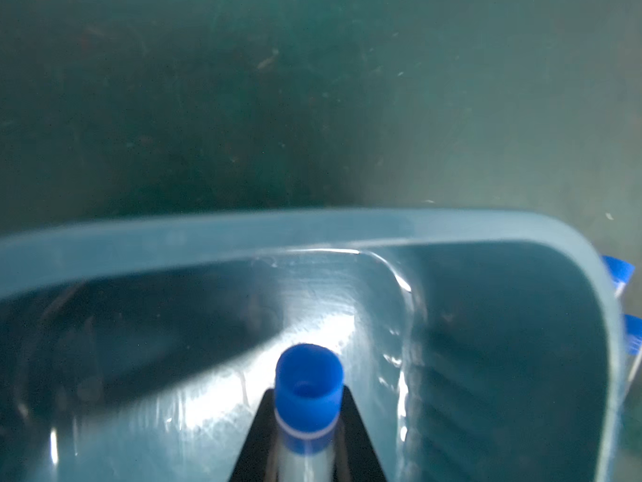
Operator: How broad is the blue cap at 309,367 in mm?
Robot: 14
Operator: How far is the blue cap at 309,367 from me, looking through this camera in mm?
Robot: 66
